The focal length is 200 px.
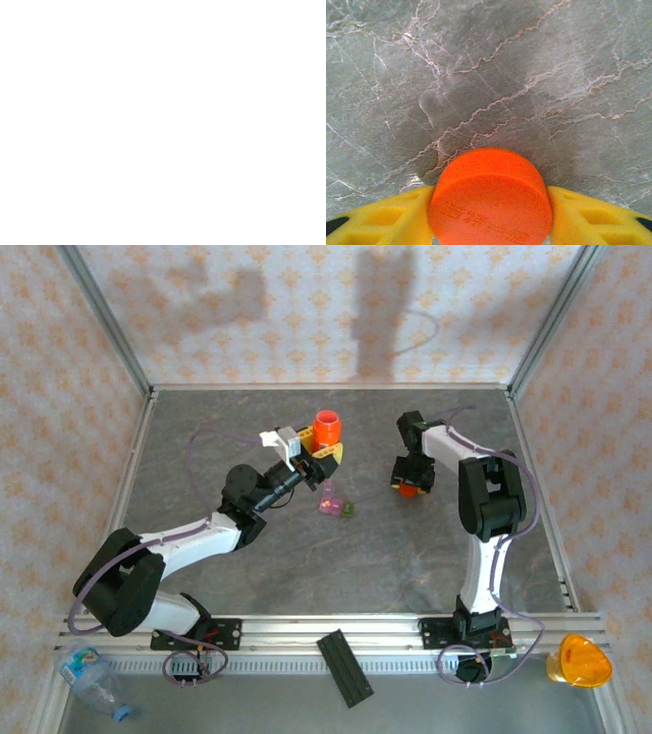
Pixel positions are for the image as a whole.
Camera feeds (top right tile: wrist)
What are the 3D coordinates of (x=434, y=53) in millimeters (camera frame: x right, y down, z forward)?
(-21, -25, 73)

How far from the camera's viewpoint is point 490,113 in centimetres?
8.1

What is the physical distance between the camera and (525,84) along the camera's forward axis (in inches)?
3.01

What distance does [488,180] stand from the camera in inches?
2.76

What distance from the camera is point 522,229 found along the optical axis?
0.08 meters

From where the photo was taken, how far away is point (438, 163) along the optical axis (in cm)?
9.2

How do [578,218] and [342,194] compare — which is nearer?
[578,218]

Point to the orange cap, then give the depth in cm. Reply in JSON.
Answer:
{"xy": [492, 199], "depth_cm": 7.3}

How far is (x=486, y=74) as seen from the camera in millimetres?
75

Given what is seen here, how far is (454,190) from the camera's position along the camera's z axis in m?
0.07

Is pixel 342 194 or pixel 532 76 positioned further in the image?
pixel 342 194

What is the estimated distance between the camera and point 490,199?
7.3 cm

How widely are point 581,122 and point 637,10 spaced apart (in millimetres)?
42

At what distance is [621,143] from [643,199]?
36 mm

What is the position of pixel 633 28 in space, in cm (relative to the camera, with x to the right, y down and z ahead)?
(4.9, -3.2, 6.8)

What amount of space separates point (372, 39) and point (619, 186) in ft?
0.41

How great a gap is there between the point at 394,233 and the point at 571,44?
0.274ft
